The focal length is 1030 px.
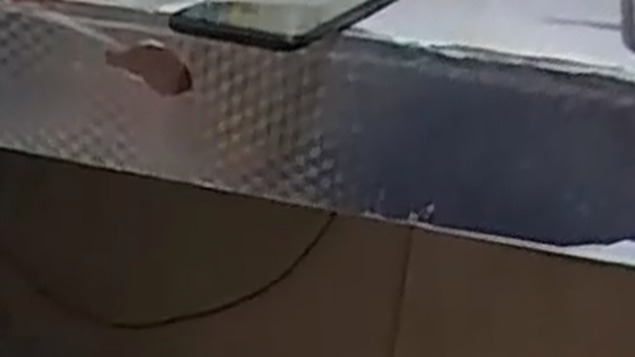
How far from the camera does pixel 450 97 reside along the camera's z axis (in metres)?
0.569

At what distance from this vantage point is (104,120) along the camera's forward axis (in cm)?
59.9

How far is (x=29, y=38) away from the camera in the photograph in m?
0.596

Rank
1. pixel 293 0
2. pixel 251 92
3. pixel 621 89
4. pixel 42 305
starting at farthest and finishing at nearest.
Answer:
pixel 42 305 → pixel 293 0 → pixel 251 92 → pixel 621 89

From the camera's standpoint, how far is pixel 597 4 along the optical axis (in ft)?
2.031

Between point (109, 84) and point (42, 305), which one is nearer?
point (109, 84)

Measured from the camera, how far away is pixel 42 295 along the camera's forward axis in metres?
1.302

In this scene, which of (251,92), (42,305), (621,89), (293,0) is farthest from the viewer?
(42,305)

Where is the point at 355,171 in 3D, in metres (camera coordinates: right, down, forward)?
(0.020, -0.004, 0.568)

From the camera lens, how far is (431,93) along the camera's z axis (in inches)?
22.07

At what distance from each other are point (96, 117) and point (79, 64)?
3.3cm

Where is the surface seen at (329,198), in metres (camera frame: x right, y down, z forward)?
(0.006, 0.011, 0.578)

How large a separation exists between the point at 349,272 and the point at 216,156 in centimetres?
62.7

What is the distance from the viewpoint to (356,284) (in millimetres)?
1206

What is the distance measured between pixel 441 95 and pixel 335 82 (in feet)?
0.196

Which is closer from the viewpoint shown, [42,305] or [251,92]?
[251,92]

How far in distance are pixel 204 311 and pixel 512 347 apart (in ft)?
1.219

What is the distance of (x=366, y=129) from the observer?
0.561 meters

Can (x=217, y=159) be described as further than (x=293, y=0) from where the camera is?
No

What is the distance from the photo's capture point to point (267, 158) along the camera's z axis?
1.890 ft

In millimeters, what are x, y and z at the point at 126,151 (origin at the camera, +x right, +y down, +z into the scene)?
(-113, -16, 599)

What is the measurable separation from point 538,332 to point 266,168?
55.3 centimetres

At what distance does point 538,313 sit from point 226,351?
414 millimetres
